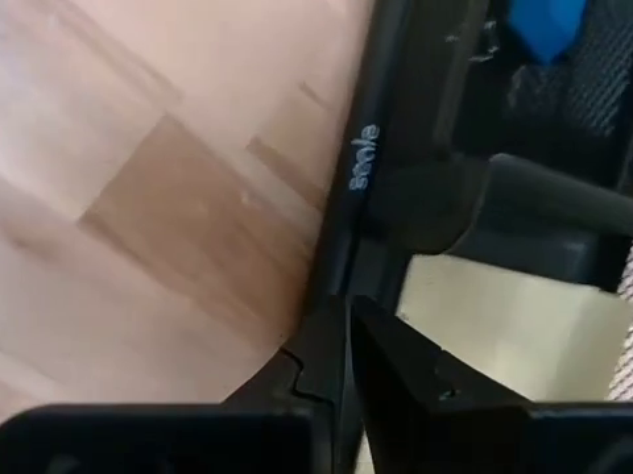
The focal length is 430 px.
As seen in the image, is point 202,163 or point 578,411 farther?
point 202,163

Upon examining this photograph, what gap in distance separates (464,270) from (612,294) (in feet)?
0.23

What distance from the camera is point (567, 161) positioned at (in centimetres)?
14.6

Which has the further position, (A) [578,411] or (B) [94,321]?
(B) [94,321]

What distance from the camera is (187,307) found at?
0.12 meters

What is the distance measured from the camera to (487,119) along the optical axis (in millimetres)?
136

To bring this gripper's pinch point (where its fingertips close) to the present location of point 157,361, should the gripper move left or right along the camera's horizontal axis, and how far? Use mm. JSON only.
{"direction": "left", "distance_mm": 56}

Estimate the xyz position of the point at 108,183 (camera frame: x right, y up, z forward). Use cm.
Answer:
(-5.6, 1.4, 11.4)

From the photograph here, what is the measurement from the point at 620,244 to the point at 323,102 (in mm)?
124

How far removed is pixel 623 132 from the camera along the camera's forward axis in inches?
5.89

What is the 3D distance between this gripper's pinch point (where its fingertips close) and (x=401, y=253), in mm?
30

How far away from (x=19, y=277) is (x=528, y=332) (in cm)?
16.2

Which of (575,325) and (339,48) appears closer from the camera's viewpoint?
(339,48)

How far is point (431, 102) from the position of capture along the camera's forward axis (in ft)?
0.36

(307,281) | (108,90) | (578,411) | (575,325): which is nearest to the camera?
(578,411)

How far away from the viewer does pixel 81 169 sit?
0.11 meters

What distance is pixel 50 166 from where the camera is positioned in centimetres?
10.9

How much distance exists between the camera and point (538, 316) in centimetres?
15.3

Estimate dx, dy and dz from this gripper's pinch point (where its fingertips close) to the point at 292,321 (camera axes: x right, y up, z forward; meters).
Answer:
(-0.017, -0.008, 0.024)

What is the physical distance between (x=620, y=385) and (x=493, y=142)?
0.12m

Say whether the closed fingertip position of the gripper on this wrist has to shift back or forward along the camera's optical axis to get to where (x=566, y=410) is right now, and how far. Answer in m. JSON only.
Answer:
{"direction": "back", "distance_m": 0.075}

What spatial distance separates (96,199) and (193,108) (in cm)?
3.6

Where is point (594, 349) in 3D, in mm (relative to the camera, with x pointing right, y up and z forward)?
(106, -43, 163)

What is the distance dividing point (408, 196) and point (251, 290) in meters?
0.05

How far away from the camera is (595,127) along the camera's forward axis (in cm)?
14.7

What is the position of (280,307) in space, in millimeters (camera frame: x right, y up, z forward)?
(-11, -22, 132)

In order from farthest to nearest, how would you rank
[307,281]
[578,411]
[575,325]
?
[575,325]
[307,281]
[578,411]
